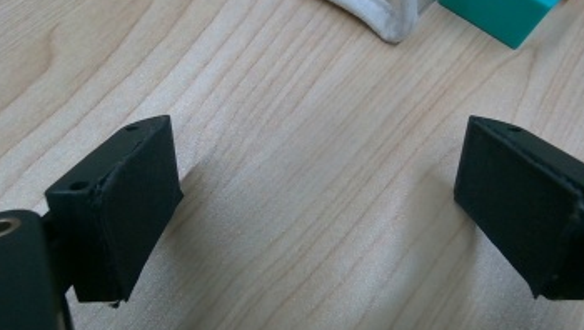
Say the depth of the point at column 37, row 312. (Unit: cm)
Around 4.3 cm.
which one is more distant the point at column 521, row 164 or the point at column 12, row 144
The point at column 12, row 144.
Looking from the camera, how much further away is the point at column 102, row 47 than the point at column 448, row 249 (cm)?
Around 2.4 cm.
